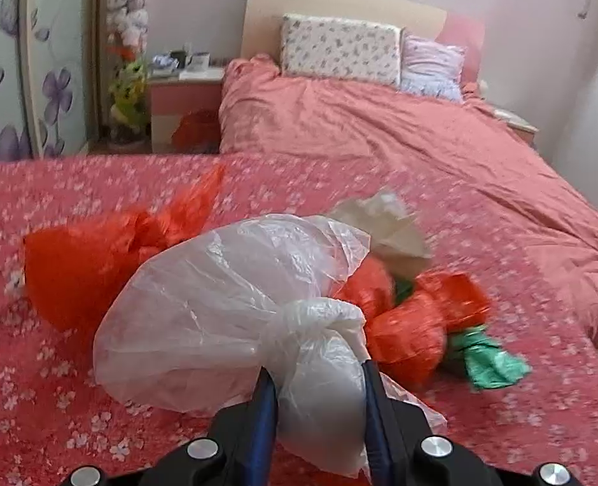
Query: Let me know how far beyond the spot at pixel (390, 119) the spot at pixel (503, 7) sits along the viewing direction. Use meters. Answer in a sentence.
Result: The spot at pixel (503, 7) sits 0.49 m further back.
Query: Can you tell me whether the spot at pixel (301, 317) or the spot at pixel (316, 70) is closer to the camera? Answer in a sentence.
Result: The spot at pixel (301, 317) is closest.
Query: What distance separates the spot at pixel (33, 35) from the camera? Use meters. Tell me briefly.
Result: About 1.18 m from the camera.
